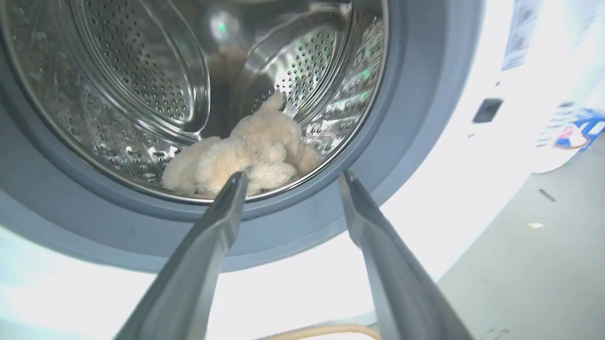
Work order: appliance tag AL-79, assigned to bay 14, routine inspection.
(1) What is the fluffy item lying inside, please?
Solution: A washing machine drum
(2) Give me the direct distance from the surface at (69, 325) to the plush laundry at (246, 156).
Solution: 9.7 inches
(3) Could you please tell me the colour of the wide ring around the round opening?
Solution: Grey
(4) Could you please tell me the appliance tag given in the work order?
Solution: AL-79
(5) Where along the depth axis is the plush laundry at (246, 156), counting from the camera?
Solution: 12.6 inches
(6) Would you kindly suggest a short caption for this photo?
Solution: Gripper reaching toward plush laundry
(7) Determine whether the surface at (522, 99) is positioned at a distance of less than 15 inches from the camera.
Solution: Yes
